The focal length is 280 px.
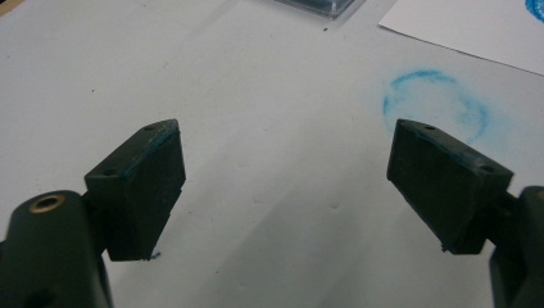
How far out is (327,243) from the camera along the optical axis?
0.117 metres

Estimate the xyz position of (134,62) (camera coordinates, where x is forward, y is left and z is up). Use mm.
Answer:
(204, 102, 68)

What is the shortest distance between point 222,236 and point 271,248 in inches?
0.93

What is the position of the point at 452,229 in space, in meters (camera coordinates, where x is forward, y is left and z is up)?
(0.076, -0.049, -0.021)

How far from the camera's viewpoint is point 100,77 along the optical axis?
204 mm

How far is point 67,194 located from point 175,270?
7.2 cm

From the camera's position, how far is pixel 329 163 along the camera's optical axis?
134 mm

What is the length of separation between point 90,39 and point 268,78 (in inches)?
6.77

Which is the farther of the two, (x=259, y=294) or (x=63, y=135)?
(x=63, y=135)

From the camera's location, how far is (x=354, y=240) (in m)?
0.116

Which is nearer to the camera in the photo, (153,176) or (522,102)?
(153,176)

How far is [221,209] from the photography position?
5.30 inches

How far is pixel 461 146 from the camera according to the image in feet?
0.255

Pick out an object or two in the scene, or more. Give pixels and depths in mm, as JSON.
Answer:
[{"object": "sheet", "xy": [474, 25], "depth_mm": 156}]

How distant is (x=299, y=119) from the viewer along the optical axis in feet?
0.492

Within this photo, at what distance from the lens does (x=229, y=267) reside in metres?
0.121

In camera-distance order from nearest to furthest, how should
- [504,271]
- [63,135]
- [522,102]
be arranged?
[504,271] < [522,102] < [63,135]

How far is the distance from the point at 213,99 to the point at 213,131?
24 mm
